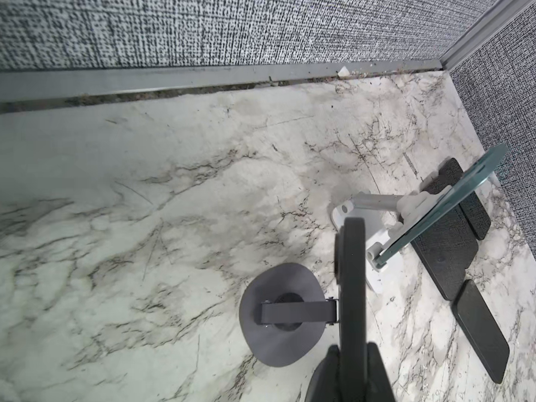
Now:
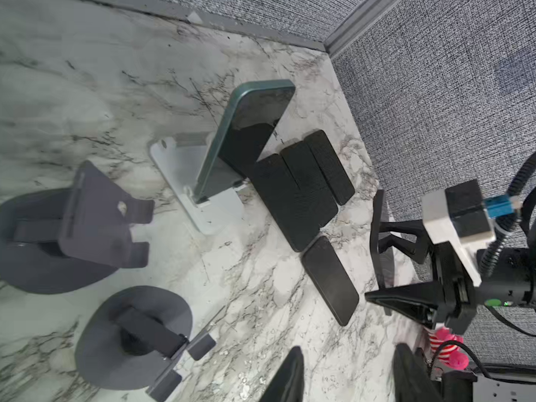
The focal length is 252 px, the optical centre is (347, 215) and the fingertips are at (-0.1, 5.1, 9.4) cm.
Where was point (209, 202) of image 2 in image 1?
[387, 265]
